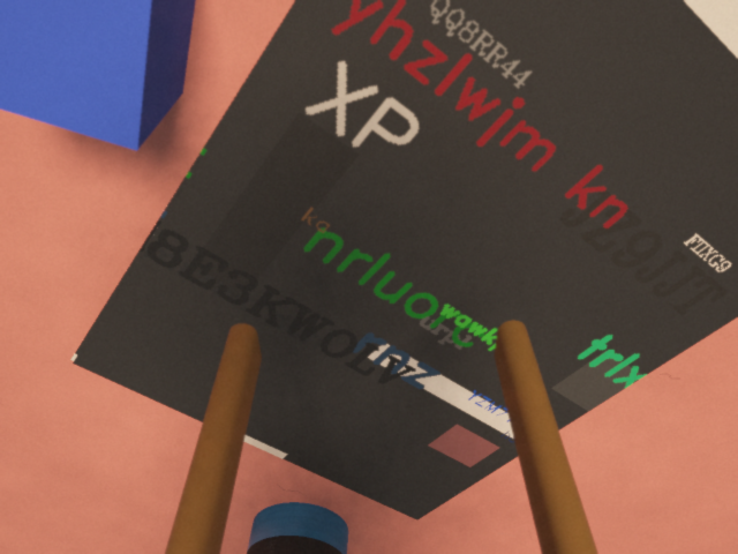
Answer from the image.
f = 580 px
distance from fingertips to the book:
1.6 inches
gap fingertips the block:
3.0 inches
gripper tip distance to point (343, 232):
1.5 inches
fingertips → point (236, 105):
2.5 inches
